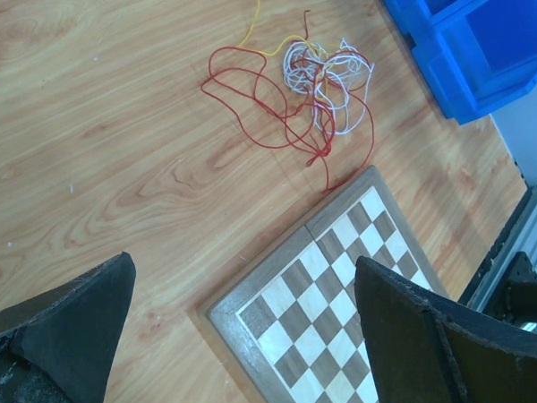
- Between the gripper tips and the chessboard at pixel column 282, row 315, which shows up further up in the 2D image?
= the gripper tips
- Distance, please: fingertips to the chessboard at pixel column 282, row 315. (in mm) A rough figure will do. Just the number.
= 248
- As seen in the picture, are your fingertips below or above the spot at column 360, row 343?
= above
